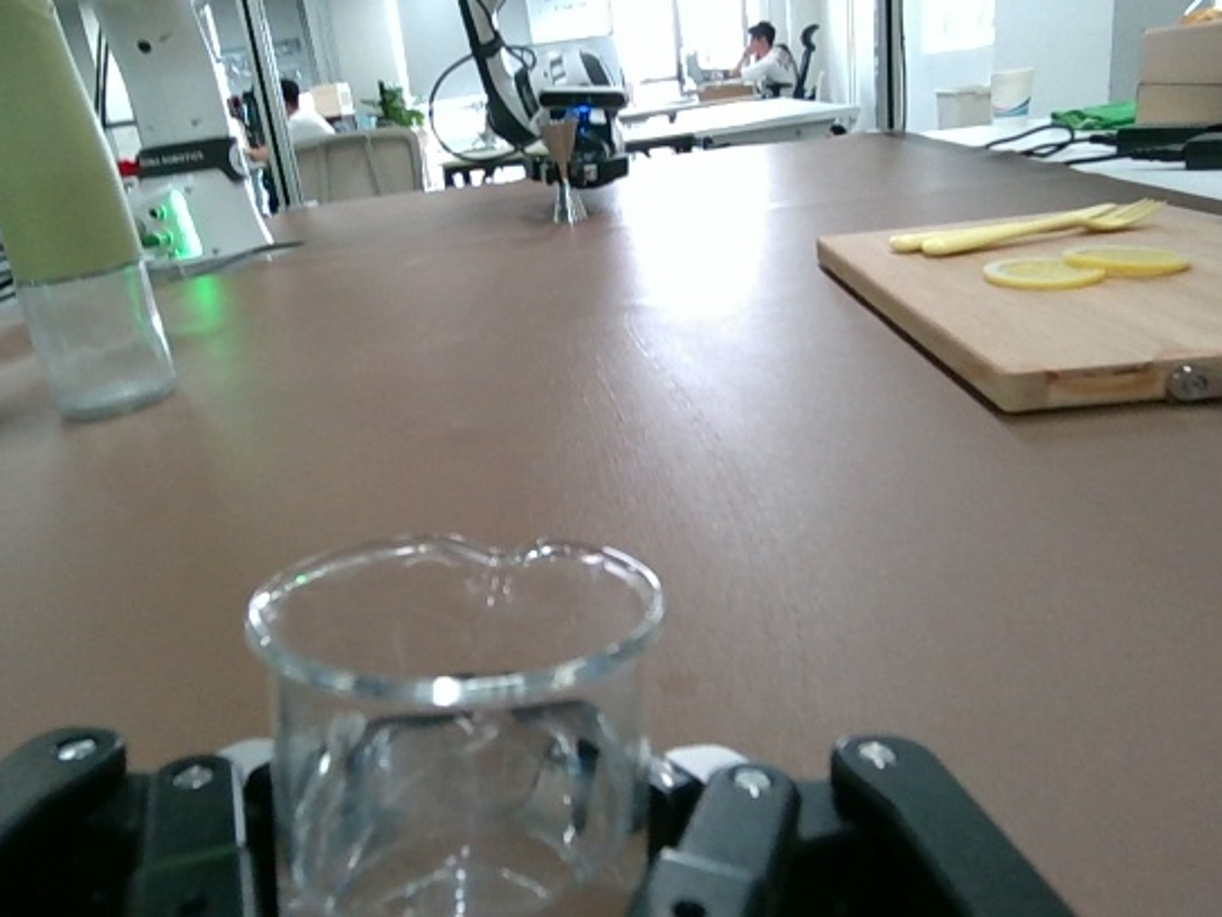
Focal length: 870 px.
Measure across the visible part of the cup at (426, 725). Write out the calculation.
Actual span: about 5.5 cm
Opposite edges: (275, 725), (643, 725)
Span in pixels = 643 - 275 = 368 px
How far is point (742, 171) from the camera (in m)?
1.280
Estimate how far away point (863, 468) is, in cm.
31.7
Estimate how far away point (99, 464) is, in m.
0.433
